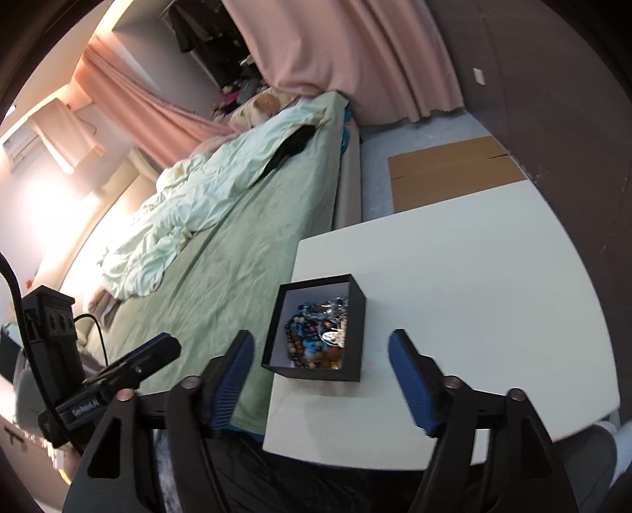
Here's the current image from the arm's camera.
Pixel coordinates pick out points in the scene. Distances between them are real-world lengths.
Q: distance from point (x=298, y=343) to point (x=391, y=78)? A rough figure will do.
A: 1.59 metres.
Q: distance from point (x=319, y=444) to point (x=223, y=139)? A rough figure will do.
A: 1.85 metres.
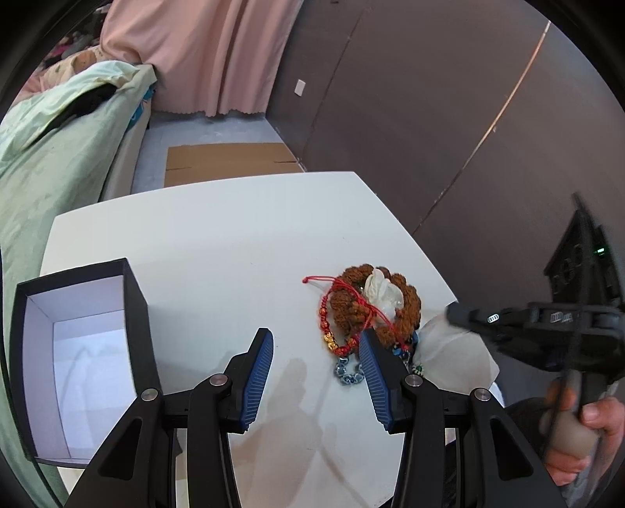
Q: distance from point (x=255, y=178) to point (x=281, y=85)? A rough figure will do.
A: 1.40 metres.
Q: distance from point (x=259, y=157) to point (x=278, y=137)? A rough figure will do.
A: 0.32 metres.
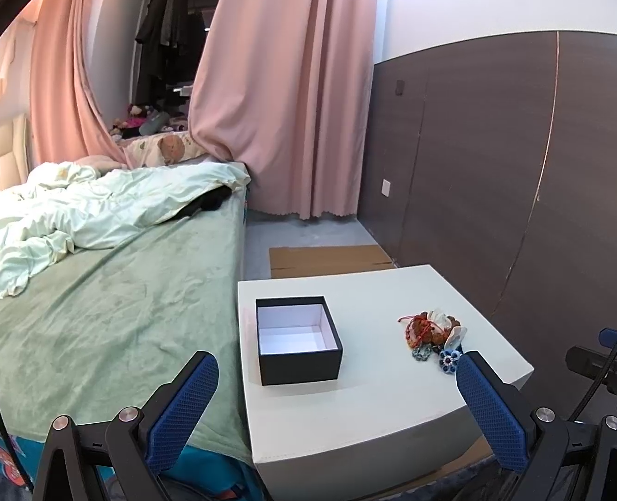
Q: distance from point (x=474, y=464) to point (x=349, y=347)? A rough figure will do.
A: 0.61 metres.
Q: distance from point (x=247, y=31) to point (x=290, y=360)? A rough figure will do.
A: 1.80 metres.
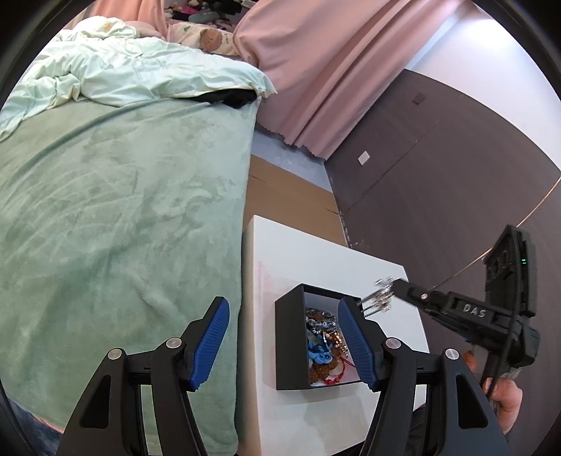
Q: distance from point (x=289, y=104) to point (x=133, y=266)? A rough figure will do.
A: 1.56 metres.
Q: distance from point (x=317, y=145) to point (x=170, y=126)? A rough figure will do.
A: 1.48 metres.
